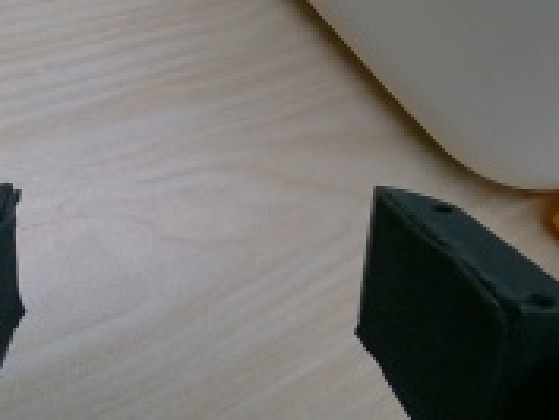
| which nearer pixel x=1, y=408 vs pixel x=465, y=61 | Pixel x=1, y=408. |
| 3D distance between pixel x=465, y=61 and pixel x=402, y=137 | 35mm. |
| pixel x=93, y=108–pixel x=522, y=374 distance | 140mm. |
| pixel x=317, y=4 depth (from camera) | 219mm. |
